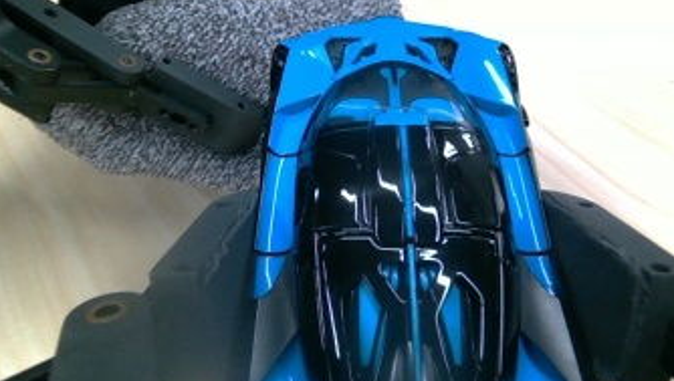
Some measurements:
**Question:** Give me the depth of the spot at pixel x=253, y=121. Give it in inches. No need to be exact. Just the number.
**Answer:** 6

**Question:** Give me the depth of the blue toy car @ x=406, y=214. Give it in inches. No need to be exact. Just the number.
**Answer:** 3

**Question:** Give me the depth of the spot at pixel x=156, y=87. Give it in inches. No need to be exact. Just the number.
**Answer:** 6

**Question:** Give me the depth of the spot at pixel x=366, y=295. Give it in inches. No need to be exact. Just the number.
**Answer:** 3

